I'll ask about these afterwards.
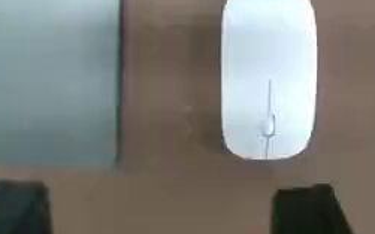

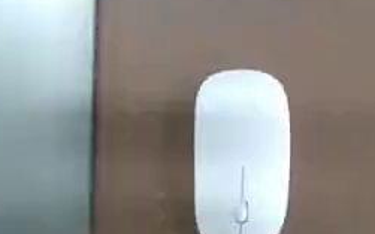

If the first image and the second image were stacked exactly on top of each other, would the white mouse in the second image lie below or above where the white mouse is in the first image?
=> below
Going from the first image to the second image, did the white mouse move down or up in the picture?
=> down
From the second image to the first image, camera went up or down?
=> down
